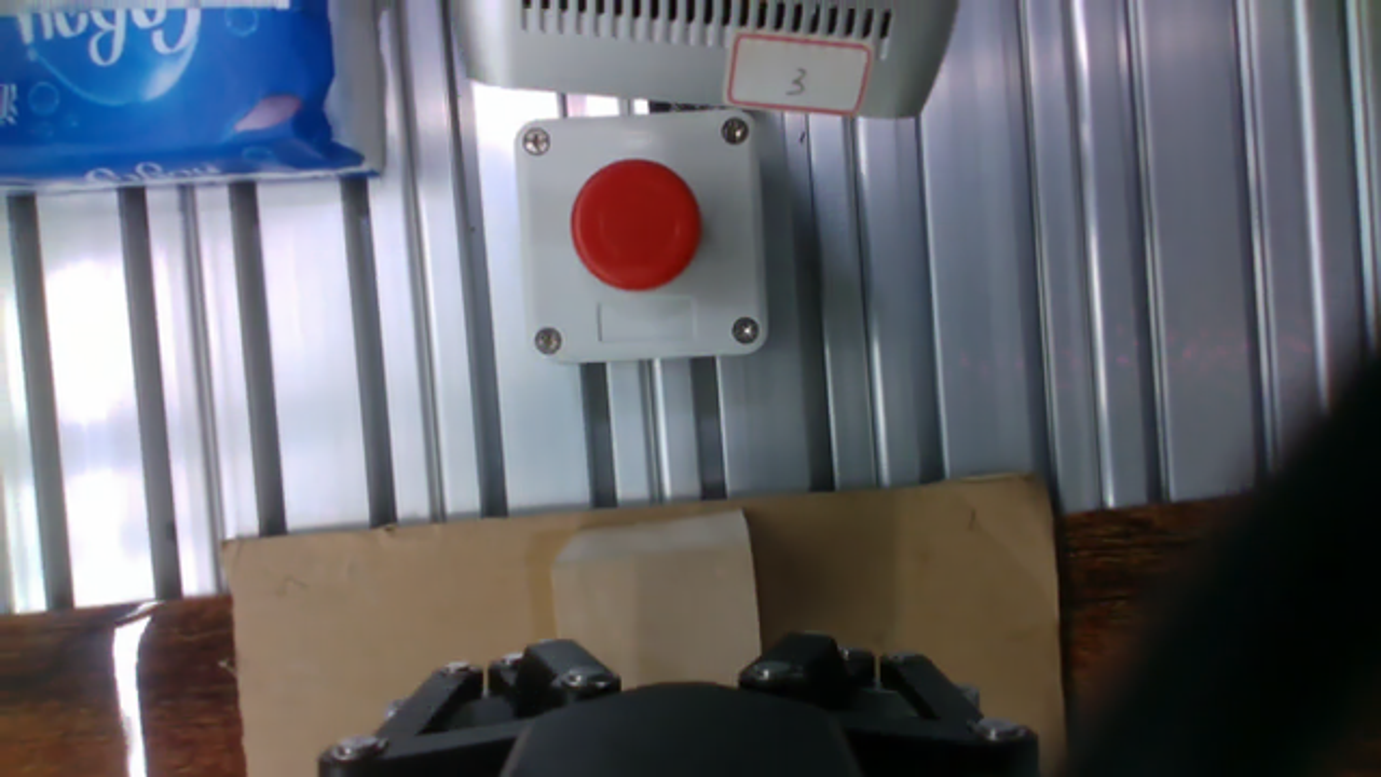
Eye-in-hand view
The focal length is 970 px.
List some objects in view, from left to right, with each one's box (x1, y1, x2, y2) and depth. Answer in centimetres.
1. blue tissue pack: [0, 0, 384, 190], 29.7 cm
2. brown cardboard sheet: [224, 477, 1064, 777], 34.7 cm
3. brown cardboard sheet: [552, 512, 762, 689], 28.8 cm
4. red emergency stop button: [572, 160, 701, 291], 25.0 cm

